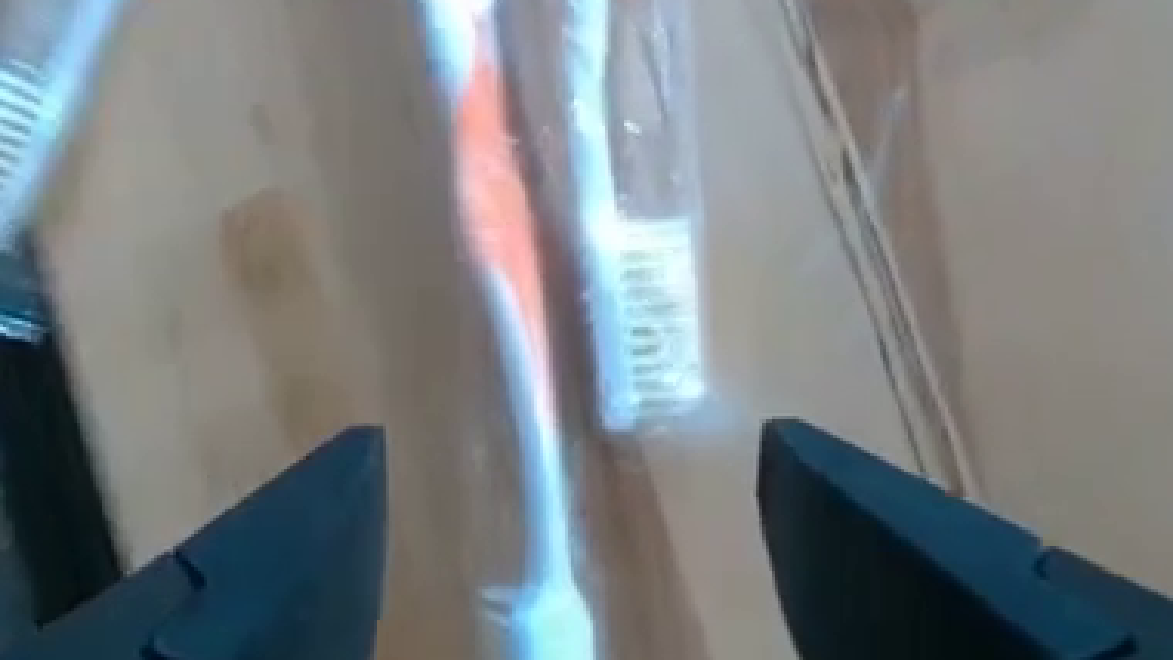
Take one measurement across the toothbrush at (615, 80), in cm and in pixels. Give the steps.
Actual span: about 1.7 cm
Edge pixels: (566, 85), (677, 75)
Span in the image = sqrt((677 - 566)^2 + (85 - 75)^2) = 111 px
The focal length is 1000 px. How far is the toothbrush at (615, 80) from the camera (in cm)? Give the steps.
Depth = focal length * actual span / span in the image = 1000 * 1.7 / 111 = 15.3 cm
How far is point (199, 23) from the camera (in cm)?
17.2
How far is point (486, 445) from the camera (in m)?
0.157
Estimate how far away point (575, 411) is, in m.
0.153
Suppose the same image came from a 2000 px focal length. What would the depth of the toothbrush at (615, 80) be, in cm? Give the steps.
Depth = focal length * actual span / span in the image = 2000 * 1.7 / 111 = 30.6 cm
